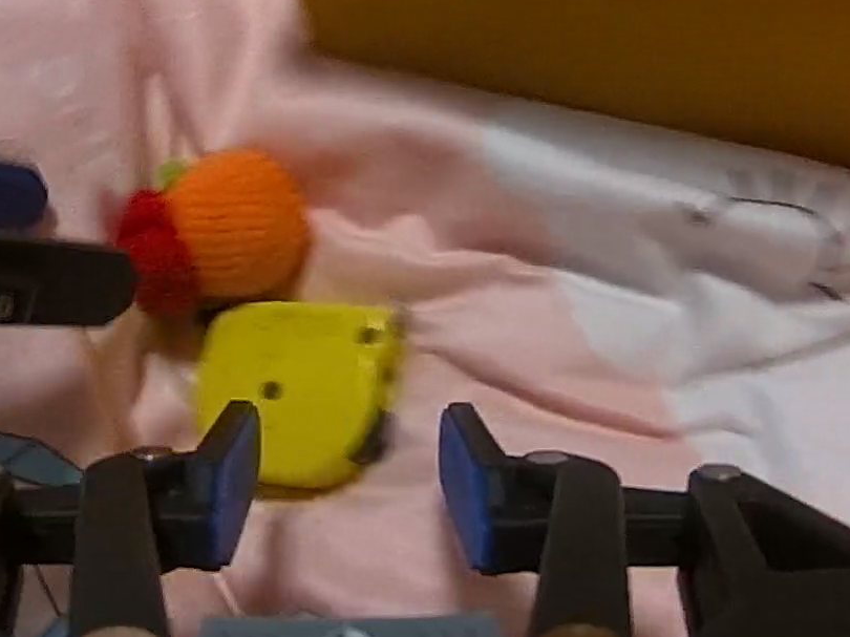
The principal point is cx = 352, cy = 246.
Relative to the camera, what is the 3D location of the yellow toy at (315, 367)? Give three values in inches along the axes x right, y up, z backward.
-0.4, -1.4, -8.1

Where would the orange crochet ball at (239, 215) be in the camera's coordinate system (x right, y up, z backward)? Give x, y, z in inches.
-1.2, 0.2, -8.5

